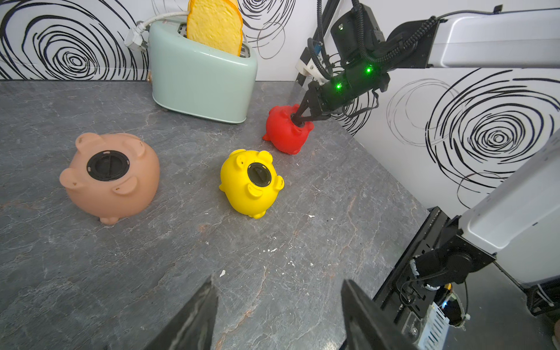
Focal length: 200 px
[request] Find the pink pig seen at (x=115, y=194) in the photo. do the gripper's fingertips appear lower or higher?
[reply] lower
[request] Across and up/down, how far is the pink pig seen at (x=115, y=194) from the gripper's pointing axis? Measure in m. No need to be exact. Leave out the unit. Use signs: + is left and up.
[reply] (+0.21, -0.04)
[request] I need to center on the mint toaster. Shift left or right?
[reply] left
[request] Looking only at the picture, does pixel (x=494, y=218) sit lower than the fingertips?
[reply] no
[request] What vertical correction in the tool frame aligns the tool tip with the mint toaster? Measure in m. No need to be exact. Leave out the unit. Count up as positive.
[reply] +0.08
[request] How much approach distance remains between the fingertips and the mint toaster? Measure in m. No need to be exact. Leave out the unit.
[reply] 0.41
